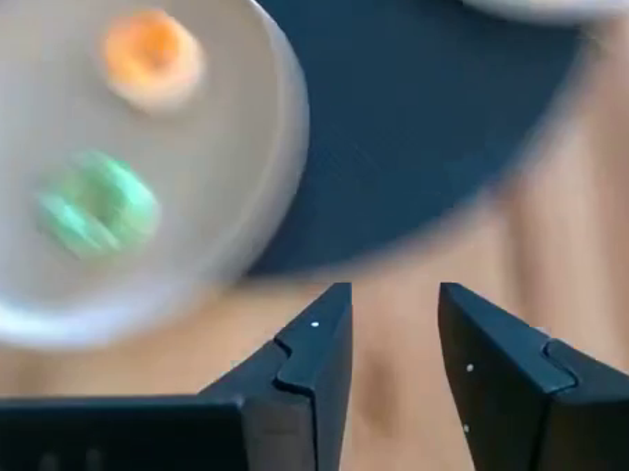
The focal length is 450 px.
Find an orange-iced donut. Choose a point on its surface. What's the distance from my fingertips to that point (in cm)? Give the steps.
Where the fingertips would meet: pixel (402, 300), depth ≈ 10.9 cm
Orange-iced donut: pixel (153, 54), depth ≈ 21.3 cm
Forward = object depth - fingertip depth = 21.3 - 10.9 = 10.4 cm
Right of the fingertips ≈ -10.9 cm
Down from the fingertips ≈ -9.9 cm
Straight-line distance = sqrt(forward^2 + right^2 + down^2) = sqrt(10.4^2 + (-10.9)^2 + (-9.9)^2) = 18.0 cm
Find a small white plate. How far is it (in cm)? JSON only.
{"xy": [556, 7], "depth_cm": 22.6}
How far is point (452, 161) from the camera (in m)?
0.22
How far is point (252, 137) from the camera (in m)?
0.21
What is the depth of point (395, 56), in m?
0.24
